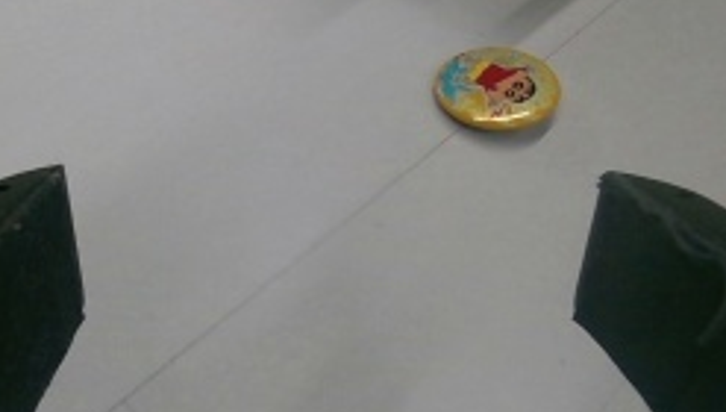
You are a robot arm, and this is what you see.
(1) Is the camera more than 0.4 m away from the spot at column 148, row 160? True or false?
Solution: False.
(2) How much extra depth does the badge at column 495, row 86 have over the spot at column 377, row 316?
Solution: 0.052 m.
(3) How far is the badge at column 495, row 86 away from the spot at column 504, row 186?
Solution: 0.039 m.
(4) Measure the straight-line distance from the spot at column 83, row 148 to the spot at column 148, row 160.
Solution: 0.023 m.
(5) Given 0.09 m, is the spot at column 462, row 266 nearer the camera than that? True or false?
Solution: False.
(6) Which one's further back, the spot at column 504, row 186 or the spot at column 662, row 80?
Solution: The spot at column 662, row 80.
(7) Say the depth of the spot at column 83, row 148.
Solution: 0.211 m.
(8) Tell me the distance between the spot at column 213, row 163 and the spot at column 662, row 80.
Solution: 0.176 m.
